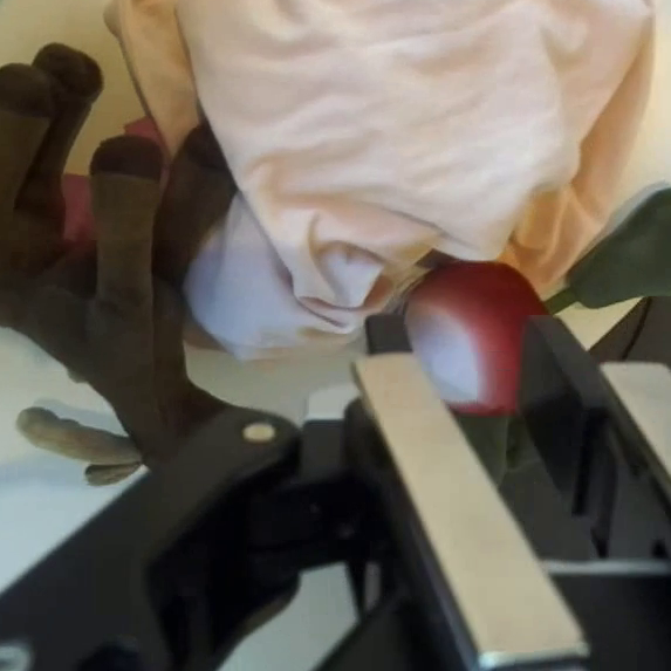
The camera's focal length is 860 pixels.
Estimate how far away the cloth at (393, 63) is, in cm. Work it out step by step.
Real span ~ 21.5 cm
Edge pixels: (154, 119), (653, 4)
Span in pixels = sqrt((653 - 154)**2 + (119 - 4)**2) = 512 px
Depth = focal length * real span / span in pixels = 860 * 21.5 / 512 = 36.1 cm
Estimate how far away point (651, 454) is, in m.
0.117
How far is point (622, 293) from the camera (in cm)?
47.8
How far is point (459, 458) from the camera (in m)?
0.104
